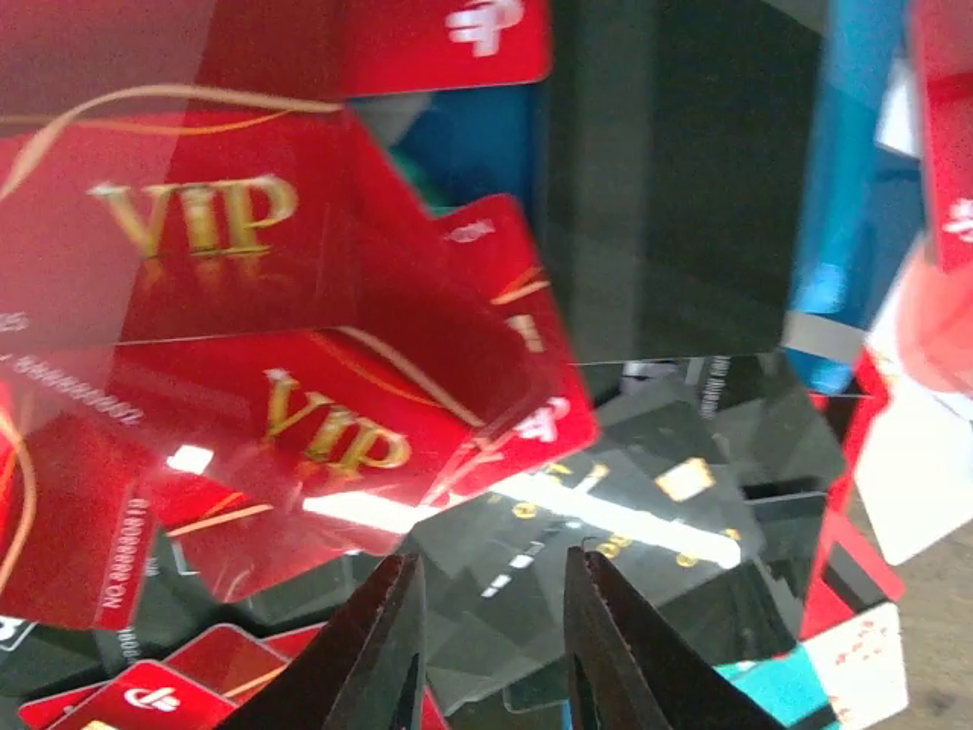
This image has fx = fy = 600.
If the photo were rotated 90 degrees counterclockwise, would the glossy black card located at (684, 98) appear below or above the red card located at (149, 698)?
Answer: Above
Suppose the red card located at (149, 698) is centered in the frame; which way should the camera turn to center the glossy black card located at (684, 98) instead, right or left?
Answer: Right
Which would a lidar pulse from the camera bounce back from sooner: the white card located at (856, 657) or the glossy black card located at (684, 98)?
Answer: The glossy black card
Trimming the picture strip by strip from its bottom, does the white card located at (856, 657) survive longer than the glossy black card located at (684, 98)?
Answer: No
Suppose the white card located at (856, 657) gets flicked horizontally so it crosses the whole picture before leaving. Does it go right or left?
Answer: Left
